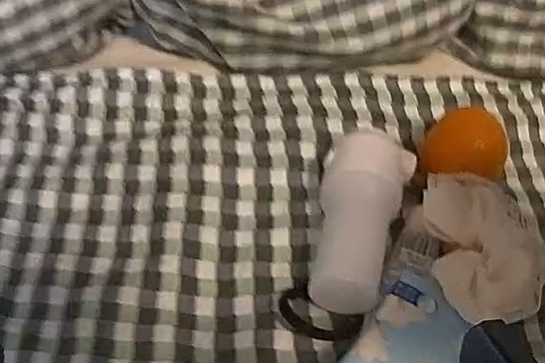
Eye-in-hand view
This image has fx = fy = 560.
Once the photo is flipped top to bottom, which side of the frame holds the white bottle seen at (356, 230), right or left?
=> Right
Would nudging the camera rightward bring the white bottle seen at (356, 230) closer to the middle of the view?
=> Yes
